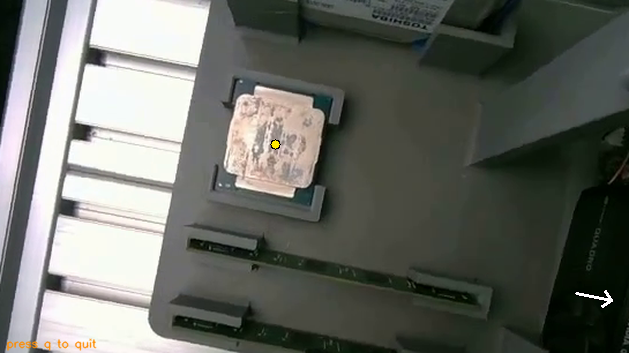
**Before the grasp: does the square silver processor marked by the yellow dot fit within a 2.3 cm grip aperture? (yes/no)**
No.

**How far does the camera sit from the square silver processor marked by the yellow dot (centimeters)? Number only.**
21.3

